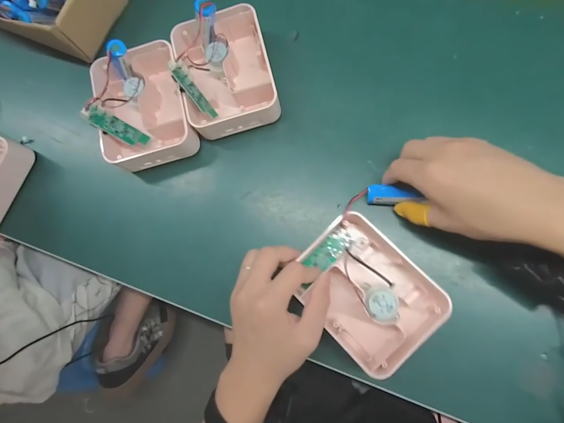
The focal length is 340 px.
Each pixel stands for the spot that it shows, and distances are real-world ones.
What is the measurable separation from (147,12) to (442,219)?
437 mm

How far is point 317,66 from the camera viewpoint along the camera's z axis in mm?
496

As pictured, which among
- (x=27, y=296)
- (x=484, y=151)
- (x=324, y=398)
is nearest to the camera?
(x=484, y=151)

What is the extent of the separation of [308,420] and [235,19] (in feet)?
1.630

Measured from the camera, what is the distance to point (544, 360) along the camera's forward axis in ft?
1.054

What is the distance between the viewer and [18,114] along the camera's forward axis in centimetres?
45.0

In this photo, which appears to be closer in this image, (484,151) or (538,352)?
(484,151)

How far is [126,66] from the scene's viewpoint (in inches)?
14.73

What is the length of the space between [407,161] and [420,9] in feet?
0.838

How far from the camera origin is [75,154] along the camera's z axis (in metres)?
0.431

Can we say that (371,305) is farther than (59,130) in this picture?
No

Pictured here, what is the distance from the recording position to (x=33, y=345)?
51.6 cm

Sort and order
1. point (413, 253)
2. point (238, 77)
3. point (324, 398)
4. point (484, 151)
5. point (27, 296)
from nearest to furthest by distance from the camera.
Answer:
point (484, 151) → point (413, 253) → point (238, 77) → point (324, 398) → point (27, 296)

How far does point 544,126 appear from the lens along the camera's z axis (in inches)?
15.06

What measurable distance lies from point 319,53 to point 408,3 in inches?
5.01

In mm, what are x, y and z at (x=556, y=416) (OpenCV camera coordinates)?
(246, 184, 310)

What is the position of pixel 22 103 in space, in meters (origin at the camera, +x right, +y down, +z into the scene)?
(-0.342, -0.142, 0.454)

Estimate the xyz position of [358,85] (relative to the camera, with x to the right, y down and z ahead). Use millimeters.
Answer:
(110, -181, 493)

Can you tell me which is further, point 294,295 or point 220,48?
point 220,48

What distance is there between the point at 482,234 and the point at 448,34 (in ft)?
0.947

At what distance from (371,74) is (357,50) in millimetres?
38

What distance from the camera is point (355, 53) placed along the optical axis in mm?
483

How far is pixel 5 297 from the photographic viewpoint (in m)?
0.514
